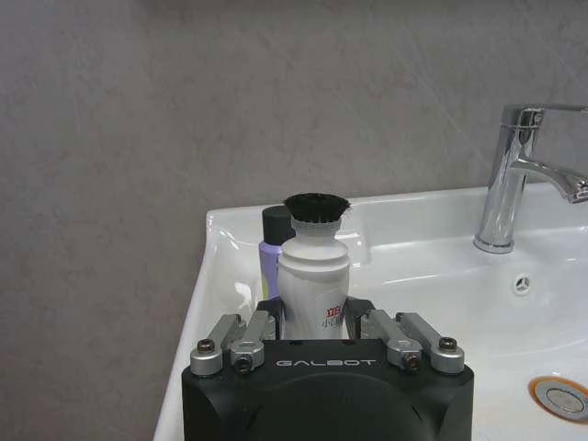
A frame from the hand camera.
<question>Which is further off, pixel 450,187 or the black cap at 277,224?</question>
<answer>pixel 450,187</answer>
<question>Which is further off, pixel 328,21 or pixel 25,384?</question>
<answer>pixel 25,384</answer>
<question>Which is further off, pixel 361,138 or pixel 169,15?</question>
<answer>pixel 361,138</answer>
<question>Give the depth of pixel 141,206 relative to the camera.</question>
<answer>about 49.0 cm</answer>
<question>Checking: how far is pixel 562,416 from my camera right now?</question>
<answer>about 39.4 cm</answer>
